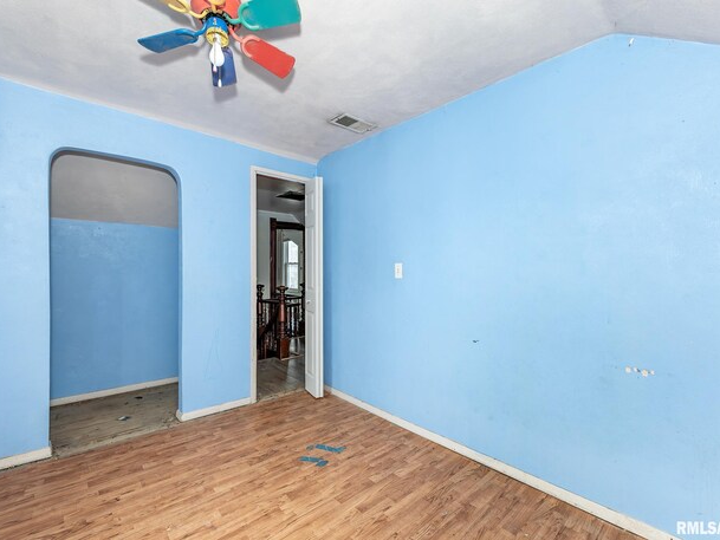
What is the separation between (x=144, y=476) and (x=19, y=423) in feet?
3.43

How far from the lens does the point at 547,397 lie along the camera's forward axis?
2107mm

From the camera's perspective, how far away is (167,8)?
5.41ft

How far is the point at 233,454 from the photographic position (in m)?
2.51

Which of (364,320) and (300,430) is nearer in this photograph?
(300,430)

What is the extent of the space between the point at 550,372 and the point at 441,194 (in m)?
1.53

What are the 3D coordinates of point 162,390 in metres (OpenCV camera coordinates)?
(-2.40, 1.46, 3.88)

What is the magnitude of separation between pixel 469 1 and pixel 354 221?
218cm

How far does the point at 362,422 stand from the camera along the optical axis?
3082mm

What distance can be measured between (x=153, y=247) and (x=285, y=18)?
3.60m

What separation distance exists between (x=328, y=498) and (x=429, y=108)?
2988mm

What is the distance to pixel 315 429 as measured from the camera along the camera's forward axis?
9.57 feet

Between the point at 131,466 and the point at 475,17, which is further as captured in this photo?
the point at 131,466

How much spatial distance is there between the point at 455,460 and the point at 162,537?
6.33 feet

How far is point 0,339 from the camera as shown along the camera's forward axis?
2.24 meters

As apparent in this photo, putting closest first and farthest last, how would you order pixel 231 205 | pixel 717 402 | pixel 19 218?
1. pixel 717 402
2. pixel 19 218
3. pixel 231 205

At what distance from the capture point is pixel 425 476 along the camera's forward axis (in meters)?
2.26

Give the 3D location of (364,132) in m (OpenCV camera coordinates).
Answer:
(0.04, -1.38, 3.25)

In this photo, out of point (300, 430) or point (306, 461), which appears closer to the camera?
point (306, 461)

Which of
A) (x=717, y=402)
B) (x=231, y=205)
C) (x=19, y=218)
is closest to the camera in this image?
(x=717, y=402)

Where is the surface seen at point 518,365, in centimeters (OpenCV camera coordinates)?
(108, 65, 224)

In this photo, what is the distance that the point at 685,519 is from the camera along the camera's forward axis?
5.43ft

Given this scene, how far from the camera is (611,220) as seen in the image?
6.17 ft
